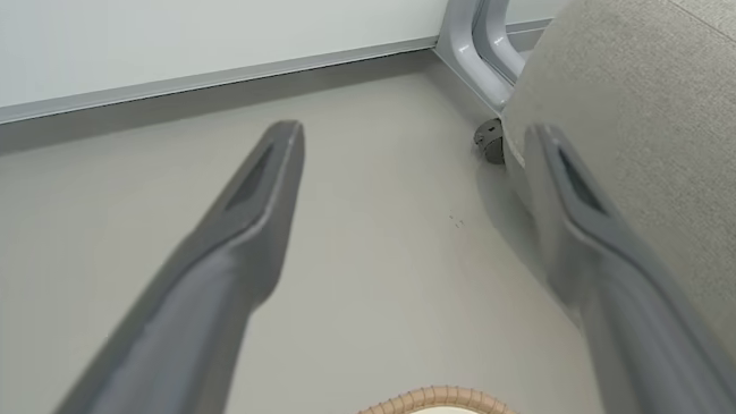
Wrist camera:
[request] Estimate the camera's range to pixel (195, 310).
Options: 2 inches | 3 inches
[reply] 3 inches
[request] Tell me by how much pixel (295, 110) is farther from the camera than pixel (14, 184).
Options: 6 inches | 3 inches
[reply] 6 inches
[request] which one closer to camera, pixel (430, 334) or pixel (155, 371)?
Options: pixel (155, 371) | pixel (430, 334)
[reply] pixel (155, 371)
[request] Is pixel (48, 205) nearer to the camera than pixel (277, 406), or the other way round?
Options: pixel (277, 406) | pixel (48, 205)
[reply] pixel (277, 406)
